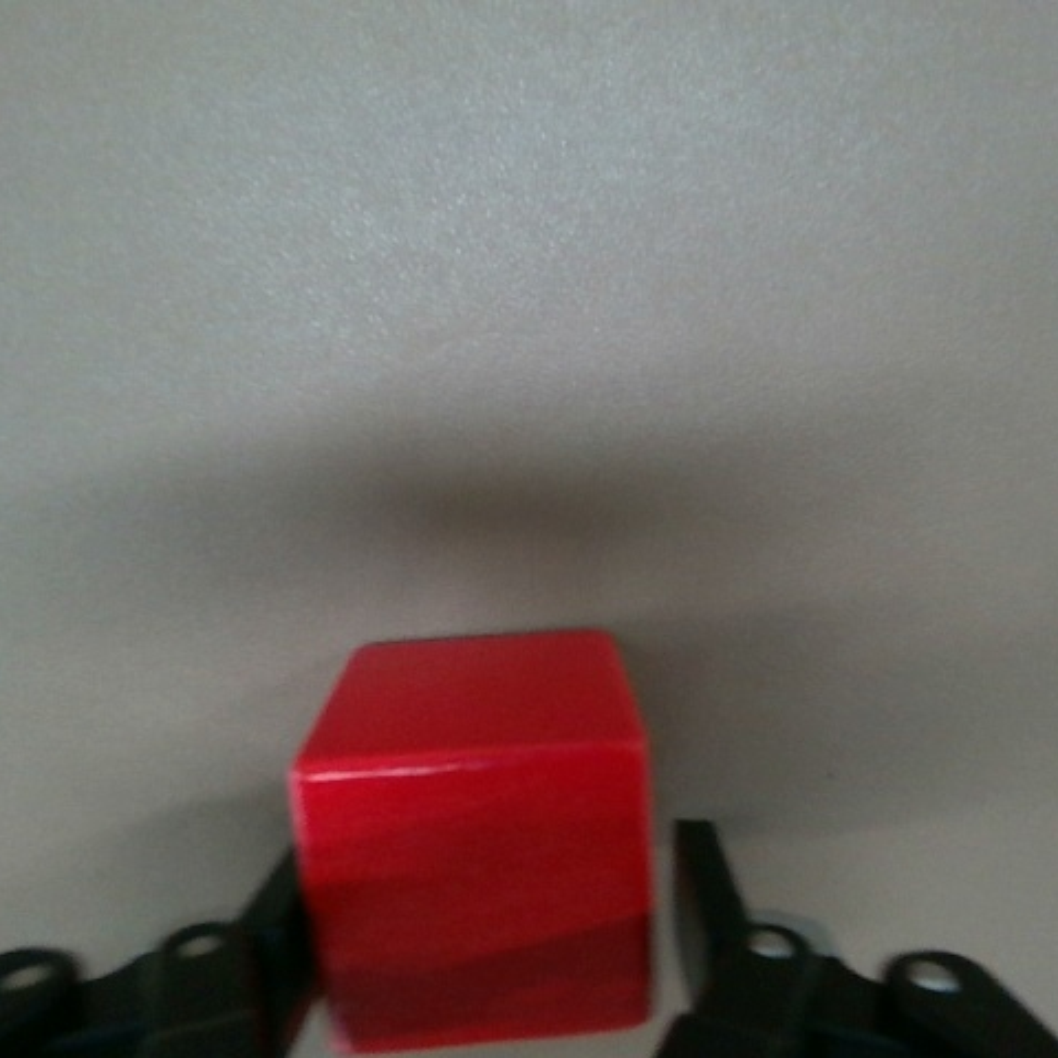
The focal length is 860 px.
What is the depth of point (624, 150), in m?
0.144
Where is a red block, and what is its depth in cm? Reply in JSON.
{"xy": [472, 787], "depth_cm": 11.6}
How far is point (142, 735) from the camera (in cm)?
16.1
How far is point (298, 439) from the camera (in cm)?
15.1
